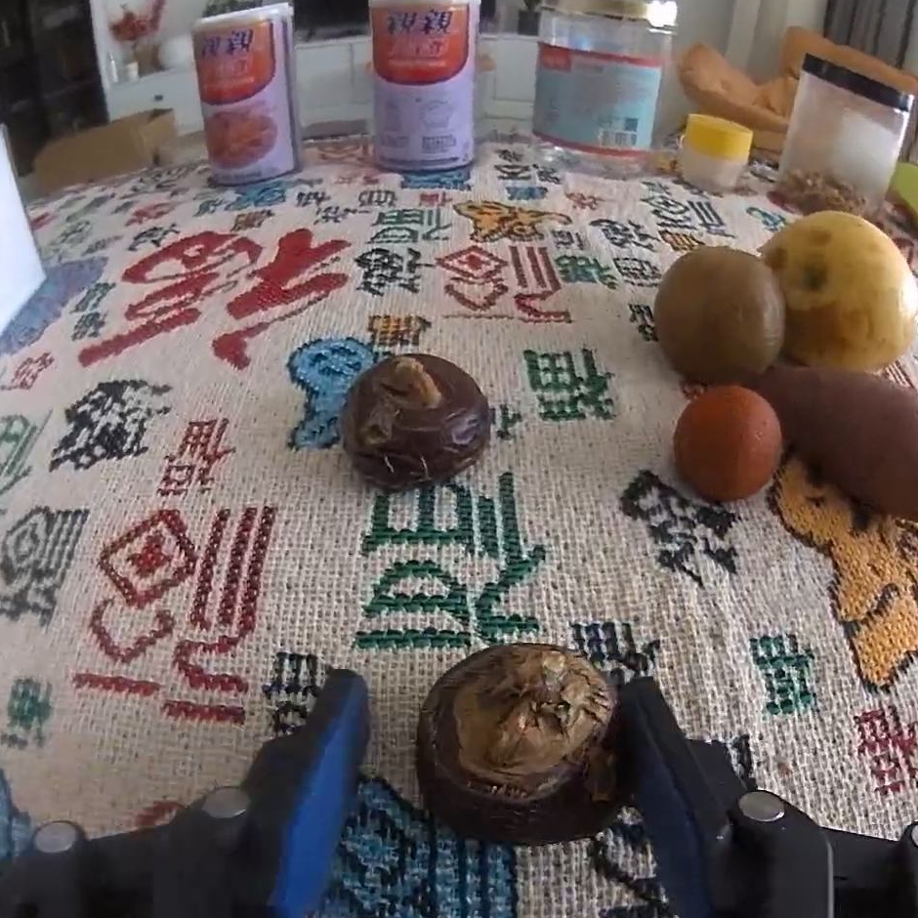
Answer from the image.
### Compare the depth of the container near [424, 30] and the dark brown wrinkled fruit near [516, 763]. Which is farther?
Comparing how far the container near [424, 30] and the dark brown wrinkled fruit near [516, 763] are from the camera, the farther is the container.

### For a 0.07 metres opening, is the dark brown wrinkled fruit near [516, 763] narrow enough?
yes

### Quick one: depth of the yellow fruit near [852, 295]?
Relative to the camera, the yellow fruit near [852, 295] sits at a depth of 16.6 centimetres.

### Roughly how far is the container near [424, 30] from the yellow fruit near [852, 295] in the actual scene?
The vector from the container near [424, 30] to the yellow fruit near [852, 295] has a length of 26.1 centimetres.

